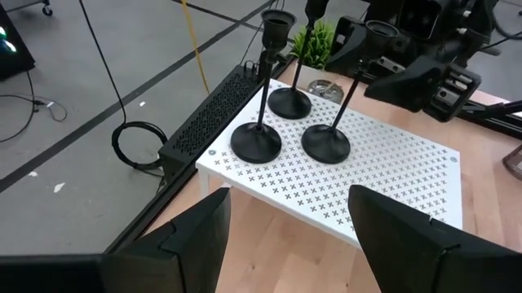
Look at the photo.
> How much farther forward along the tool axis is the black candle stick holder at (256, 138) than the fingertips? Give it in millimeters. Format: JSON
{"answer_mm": 225}
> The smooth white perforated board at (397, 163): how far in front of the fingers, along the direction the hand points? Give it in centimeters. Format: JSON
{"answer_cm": 24.1}
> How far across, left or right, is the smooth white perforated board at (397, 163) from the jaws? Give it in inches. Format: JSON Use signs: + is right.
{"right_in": 6.9}
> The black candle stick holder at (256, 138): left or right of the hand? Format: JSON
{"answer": "left"}
